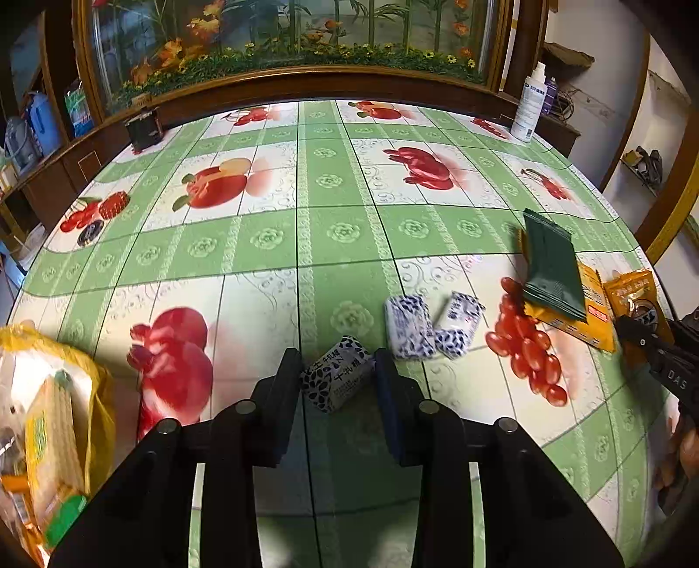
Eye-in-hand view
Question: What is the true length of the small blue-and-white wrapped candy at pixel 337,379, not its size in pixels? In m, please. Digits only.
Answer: 0.035

